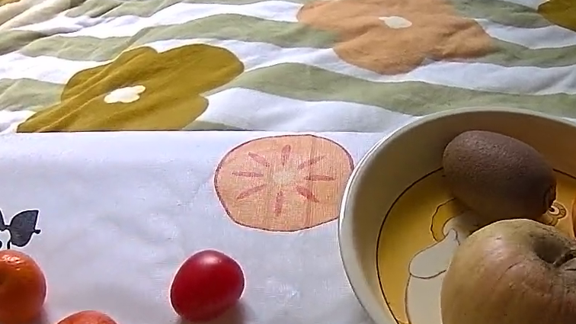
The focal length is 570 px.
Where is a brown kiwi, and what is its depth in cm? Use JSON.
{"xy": [496, 174], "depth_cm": 28.4}
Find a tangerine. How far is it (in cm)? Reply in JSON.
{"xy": [9, 285], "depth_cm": 23.3}
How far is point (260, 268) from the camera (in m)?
0.281
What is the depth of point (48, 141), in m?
0.347
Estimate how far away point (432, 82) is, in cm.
72.9
